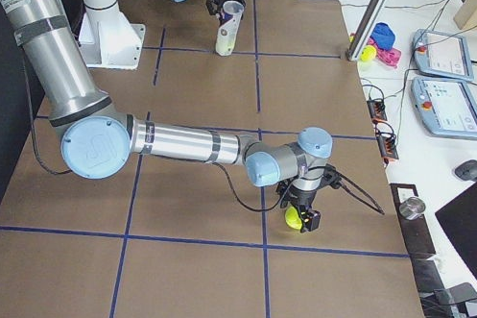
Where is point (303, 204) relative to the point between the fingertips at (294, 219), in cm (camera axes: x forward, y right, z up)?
-10.6, -0.6, 6.4
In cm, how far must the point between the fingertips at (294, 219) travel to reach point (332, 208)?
14.8
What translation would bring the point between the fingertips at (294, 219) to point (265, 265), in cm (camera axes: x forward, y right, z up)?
-3.6, -9.0, -11.9
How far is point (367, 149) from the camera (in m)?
1.20
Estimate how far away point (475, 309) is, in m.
0.98
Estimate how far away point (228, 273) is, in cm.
96.6
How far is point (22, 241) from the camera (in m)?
1.01
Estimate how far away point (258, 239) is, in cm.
101.9
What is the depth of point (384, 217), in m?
1.06
